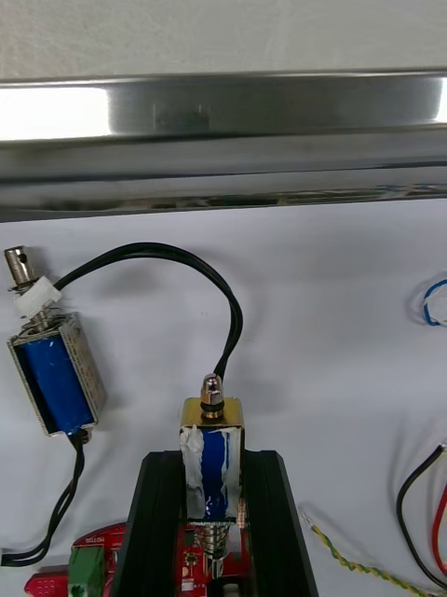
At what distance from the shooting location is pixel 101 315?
4.19 inches

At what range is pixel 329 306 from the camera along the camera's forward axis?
0.113m

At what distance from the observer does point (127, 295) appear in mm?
106

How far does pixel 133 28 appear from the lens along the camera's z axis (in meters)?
0.092

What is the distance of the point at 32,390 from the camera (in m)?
0.095

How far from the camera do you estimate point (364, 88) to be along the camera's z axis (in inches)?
2.74

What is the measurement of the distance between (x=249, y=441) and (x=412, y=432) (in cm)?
5.8

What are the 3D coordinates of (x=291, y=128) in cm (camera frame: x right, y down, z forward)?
(1.5, -3.1, 7.1)

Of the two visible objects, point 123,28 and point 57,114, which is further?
point 123,28

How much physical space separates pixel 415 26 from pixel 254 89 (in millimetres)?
65

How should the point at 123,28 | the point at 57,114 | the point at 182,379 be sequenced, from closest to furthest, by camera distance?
the point at 57,114, the point at 123,28, the point at 182,379

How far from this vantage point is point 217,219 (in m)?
0.103

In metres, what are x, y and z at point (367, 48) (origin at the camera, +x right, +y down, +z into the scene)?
(0.041, -0.065, 0.098)

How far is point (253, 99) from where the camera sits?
69 mm

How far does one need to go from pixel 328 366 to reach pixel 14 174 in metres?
0.102

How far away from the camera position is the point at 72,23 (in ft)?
0.297

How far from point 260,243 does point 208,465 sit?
6.1 centimetres

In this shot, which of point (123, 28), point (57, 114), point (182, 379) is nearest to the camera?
point (57, 114)

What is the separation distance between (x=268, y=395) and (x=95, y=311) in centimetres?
6.0

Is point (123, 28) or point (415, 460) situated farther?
point (415, 460)

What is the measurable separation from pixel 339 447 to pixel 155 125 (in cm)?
11.6

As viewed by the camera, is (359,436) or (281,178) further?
(359,436)

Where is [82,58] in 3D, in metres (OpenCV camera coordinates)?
(-0.034, -0.059, 0.093)
